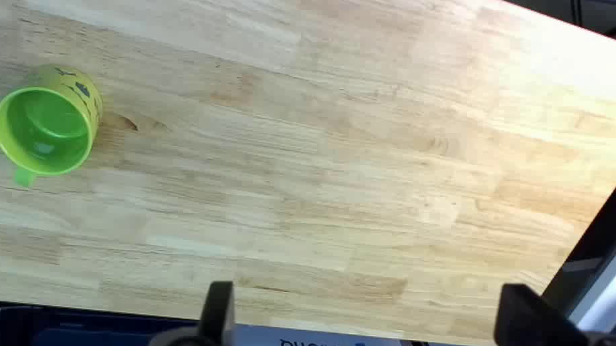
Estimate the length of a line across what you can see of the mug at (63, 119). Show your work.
Physical size ≈ 11.4 cm
Opposite edges: (3, 152), (101, 99)
Size in the image = √((101 − 3)² + (152 − 99)²) = 111 px
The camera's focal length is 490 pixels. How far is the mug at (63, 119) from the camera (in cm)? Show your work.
Depth = focal length × physical size ÷ size in the image = 490 × 11.4 ÷ 111 = 50.3 cm
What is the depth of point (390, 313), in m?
0.818
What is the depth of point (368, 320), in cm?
81.6
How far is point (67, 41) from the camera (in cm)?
50.9
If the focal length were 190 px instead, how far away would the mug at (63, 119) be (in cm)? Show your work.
Depth = focal length × physical size ÷ size in the image = 190 × 11.4 ÷ 111 = 19.5 cm
